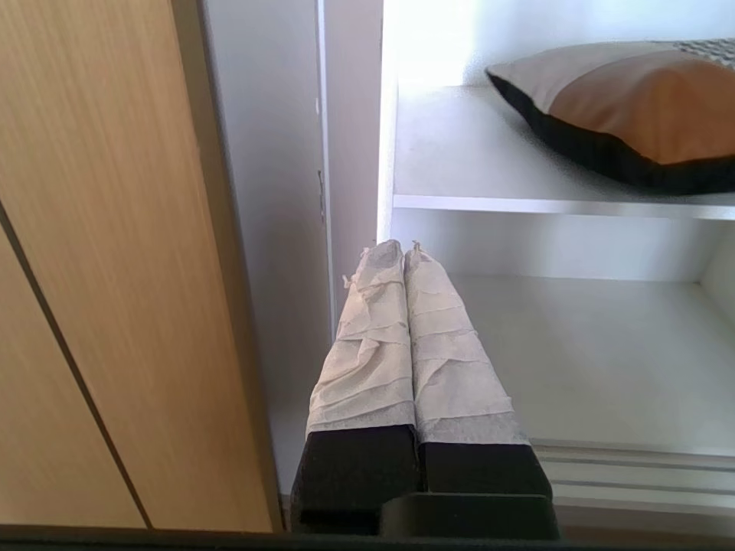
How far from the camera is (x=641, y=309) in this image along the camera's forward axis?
1078 mm

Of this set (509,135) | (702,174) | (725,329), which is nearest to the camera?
(702,174)

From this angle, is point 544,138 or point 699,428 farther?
point 699,428

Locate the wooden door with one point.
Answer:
(44, 253)

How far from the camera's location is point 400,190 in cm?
53.5

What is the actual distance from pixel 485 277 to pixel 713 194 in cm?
65.8

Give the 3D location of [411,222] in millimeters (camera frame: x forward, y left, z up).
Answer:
(1054, -89, 110)

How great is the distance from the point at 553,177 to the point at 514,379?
1.472 feet

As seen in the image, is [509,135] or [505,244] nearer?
[509,135]

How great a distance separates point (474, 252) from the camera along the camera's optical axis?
1122 millimetres

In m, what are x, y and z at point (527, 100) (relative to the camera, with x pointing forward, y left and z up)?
(0.640, -0.199, 0.219)

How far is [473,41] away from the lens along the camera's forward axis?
858 millimetres

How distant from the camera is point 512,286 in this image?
44.05 inches

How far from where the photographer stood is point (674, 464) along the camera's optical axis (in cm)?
79.7

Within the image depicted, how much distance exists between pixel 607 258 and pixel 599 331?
197 mm

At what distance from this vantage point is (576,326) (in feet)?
3.366

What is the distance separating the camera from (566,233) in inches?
42.92

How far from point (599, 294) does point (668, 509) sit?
1.550 feet
